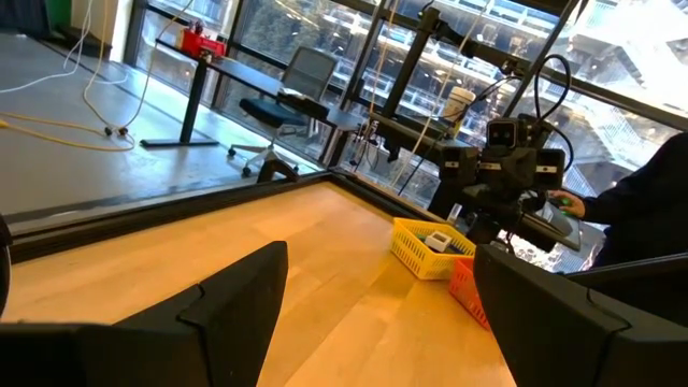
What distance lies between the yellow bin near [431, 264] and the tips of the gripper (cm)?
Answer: 44.8
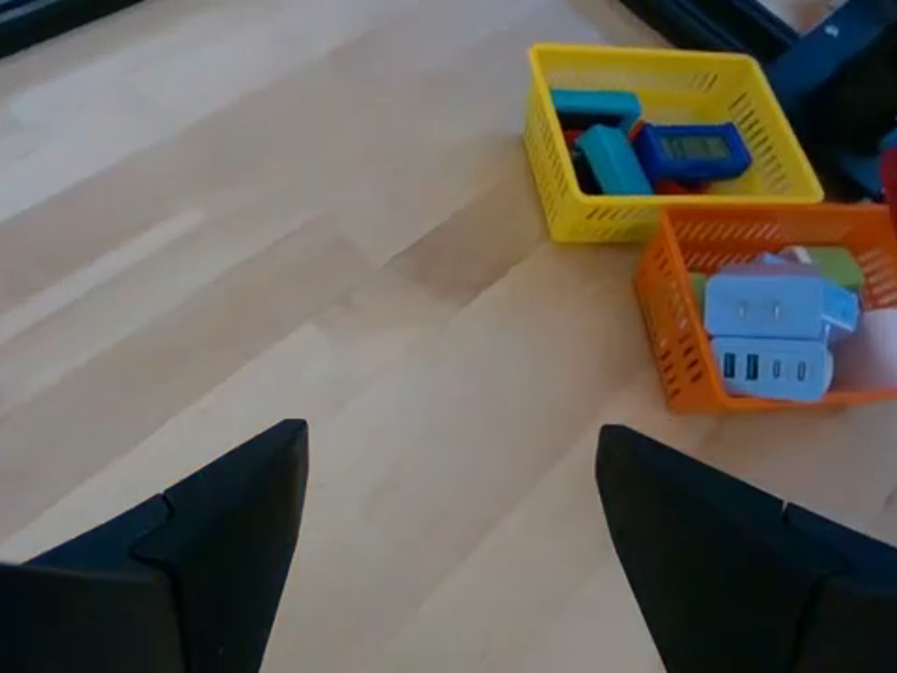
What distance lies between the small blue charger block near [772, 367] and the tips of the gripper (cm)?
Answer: 22.8
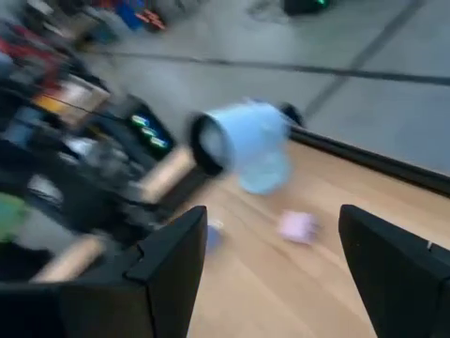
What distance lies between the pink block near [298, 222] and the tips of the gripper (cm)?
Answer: 34.9
